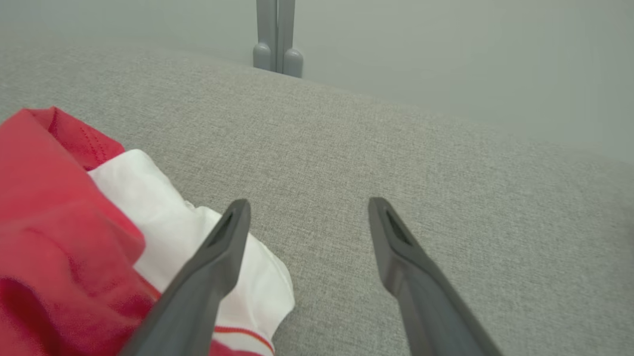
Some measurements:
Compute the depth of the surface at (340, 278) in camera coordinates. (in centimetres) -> 17 centimetres.
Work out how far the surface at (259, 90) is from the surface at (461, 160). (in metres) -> 0.19 metres.
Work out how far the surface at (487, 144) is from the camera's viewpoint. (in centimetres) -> 28 centimetres.
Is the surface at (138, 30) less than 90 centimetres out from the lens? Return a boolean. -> True
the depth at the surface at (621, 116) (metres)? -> 0.56 metres.
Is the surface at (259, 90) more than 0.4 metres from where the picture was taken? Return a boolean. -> False
